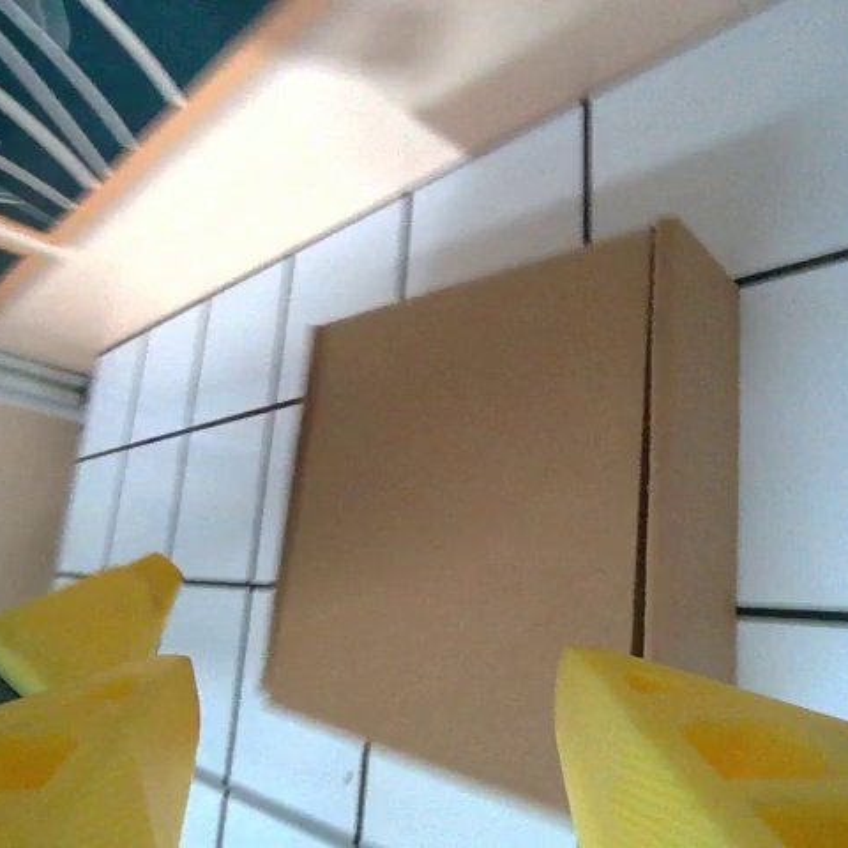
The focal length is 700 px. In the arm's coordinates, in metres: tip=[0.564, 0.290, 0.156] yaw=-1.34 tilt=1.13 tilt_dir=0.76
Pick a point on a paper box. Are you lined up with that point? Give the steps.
Paper box: at (484, 530)
Spot straight below the gripper: (779, 713)
Offset right in the picture ≈ -0.051 m
Offset up in the picture ≈ 0.052 m
Picture right, in the arm's axes = (cos(yaw), sin(yaw)) = (cos(-1.34), sin(-1.34)) = (0.229, -0.973)
Picture up, in the arm's axes = (-sin(yaw), cos(yaw)) = (0.973, 0.229)
Move = offset right × picture right + offset up × picture up = -0.051 × (0.229, -0.973) + 0.052 × (0.973, 0.229) = (0.039, 0.062) m
Target = tip + move = (0.564, 0.290) + (0.039, 0.062) = (0.603, 0.352) m
Distance to move = √(0.039² + 0.062²) = 0.073 m
Lined up (within 0.02 m)? 0.073 ≥ 0.02, so no
